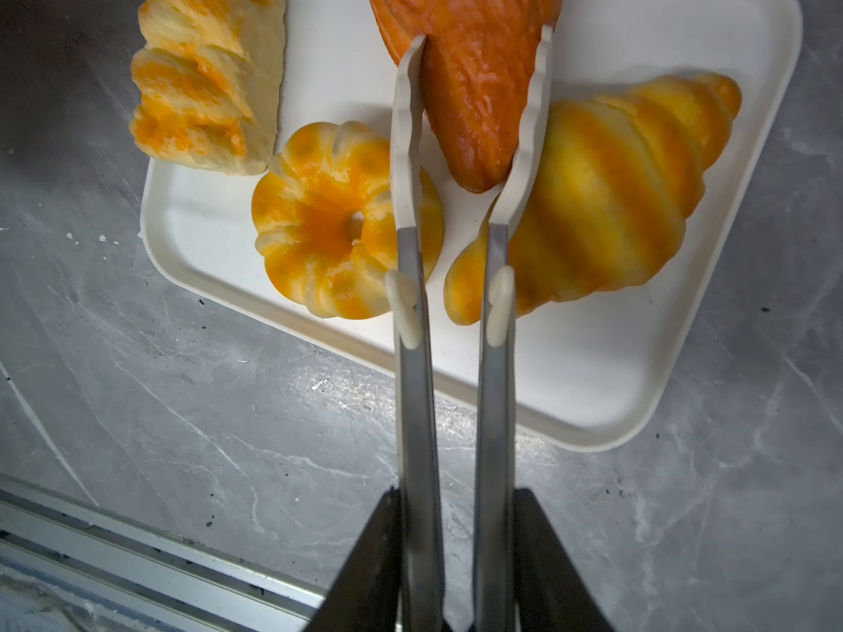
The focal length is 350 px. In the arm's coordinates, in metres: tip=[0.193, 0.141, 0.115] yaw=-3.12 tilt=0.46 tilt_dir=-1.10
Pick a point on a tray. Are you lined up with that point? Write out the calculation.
Tray: at (582, 383)
Spot straight below the gripper: (451, 507)
Error right in the picture ≈ 0.048 m
Error up in the picture ≈ 0.005 m
Picture right, in the arm's axes = (cos(yaw), sin(yaw)) = (cos(-3.12), sin(-3.12)) = (-1.000, -0.022)
Picture up, in the arm's axes = (-sin(yaw), cos(yaw)) = (0.022, -1.000)
Move = error right × picture right + error up × picture up = 0.048 × (-1.000, -0.022) + 0.005 × (0.022, -1.000) = (-0.048, -0.006) m
Goal = tip + move = (0.193, 0.141) + (-0.048, -0.006) = (0.145, 0.135) m
Distance to move = √((-0.048)² + (-0.006)²) = 0.048 m
Lined up (within 0.02 m)? 0.048 ≥ 0.02, so no
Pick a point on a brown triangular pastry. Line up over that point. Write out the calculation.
Brown triangular pastry: at (473, 99)
Spot straight below the gripper: (451, 507)
Error right in the picture ≈ -0.002 m
Error up in the picture ≈ 0.125 m
Picture right, in the arm's axes = (cos(yaw), sin(yaw)) = (cos(-3.12), sin(-3.12)) = (-1.000, -0.022)
Picture up, in the arm's axes = (-sin(yaw), cos(yaw)) = (0.022, -1.000)
Move = error right × picture right + error up × picture up = -0.002 × (-1.000, -0.022) + 0.125 × (0.022, -1.000) = (0.005, -0.125) m
Goal = tip + move = (0.193, 0.141) + (0.005, -0.125) = (0.198, 0.016) m
Distance to move = √(0.005² + (-0.125)²) = 0.125 m
Lined up to begin with (within 0.02 m)? 0.125 ≥ 0.02, so no
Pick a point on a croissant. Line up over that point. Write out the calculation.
Croissant: at (610, 186)
Spot straight below the gripper: (451, 507)
Error right in the picture ≈ 0.050 m
Error up in the picture ≈ 0.089 m
Picture right, in the arm's axes = (cos(yaw), sin(yaw)) = (cos(-3.12), sin(-3.12)) = (-1.000, -0.022)
Picture up, in the arm's axes = (-sin(yaw), cos(yaw)) = (0.022, -1.000)
Move = error right × picture right + error up × picture up = 0.050 × (-1.000, -0.022) + 0.089 × (0.022, -1.000) = (-0.048, -0.090) m
Goal = tip + move = (0.193, 0.141) + (-0.048, -0.090) = (0.145, 0.051) m
Distance to move = √((-0.048)² + (-0.090)²) = 0.102 m
Lined up to begin with (within 0.02 m)? 0.102 ≥ 0.02, so no
